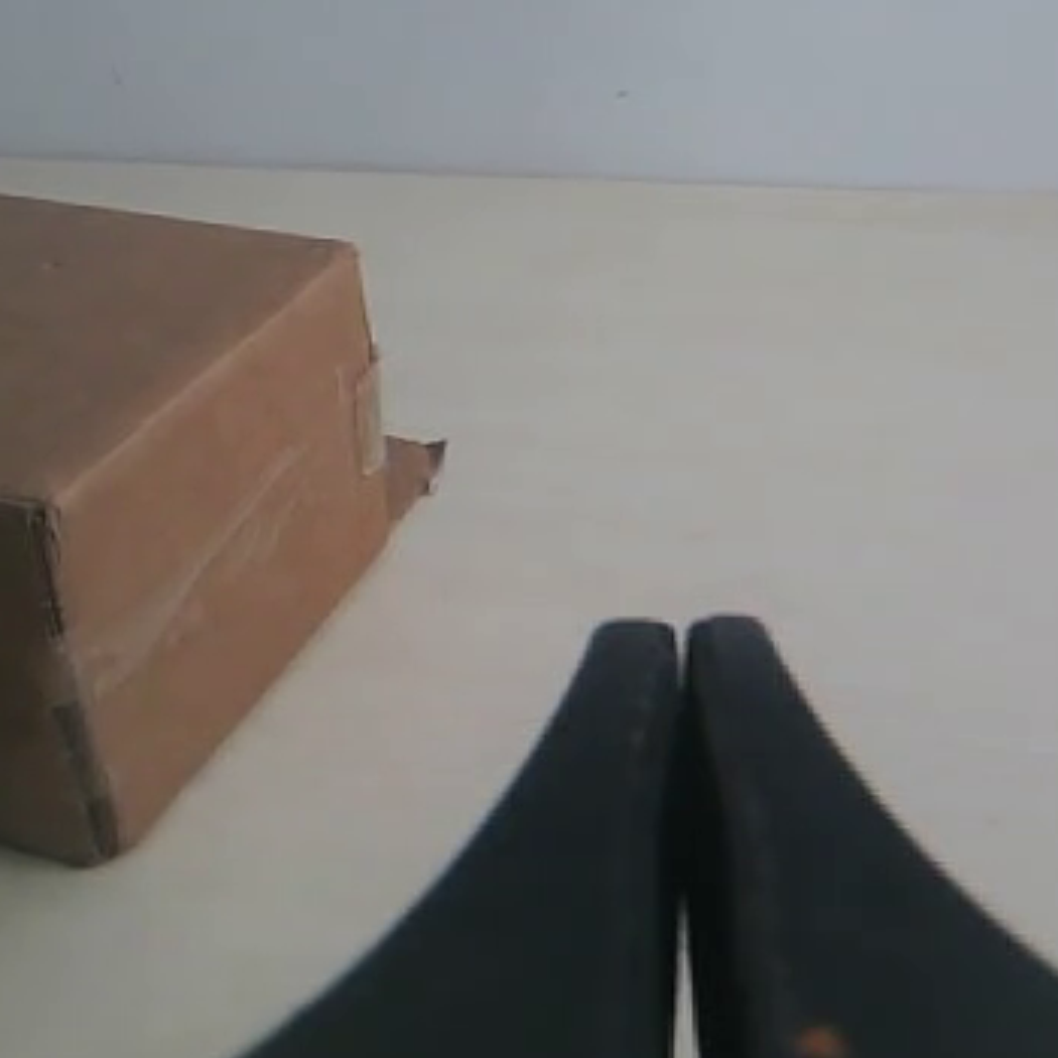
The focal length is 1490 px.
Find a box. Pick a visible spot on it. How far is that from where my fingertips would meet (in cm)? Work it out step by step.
Where the fingertips would meet: at (682, 738), depth ≈ 12.0 cm
Box: at (52, 467), depth ≈ 31.5 cm
Forward = object depth − fingertip depth = 31.5 − 12.0 = 19.5 cm
Right of the fingertips ≈ -13.0 cm
Down from the fingertips ≈ -0.3 cm
Straight-line distance = √(forward² + right² + down²) = √(19.5² + (-13.0)² + (-0.3)²) = 23.4 cm
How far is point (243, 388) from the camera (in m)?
0.363
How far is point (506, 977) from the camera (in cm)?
7.0
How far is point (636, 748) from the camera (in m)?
0.094
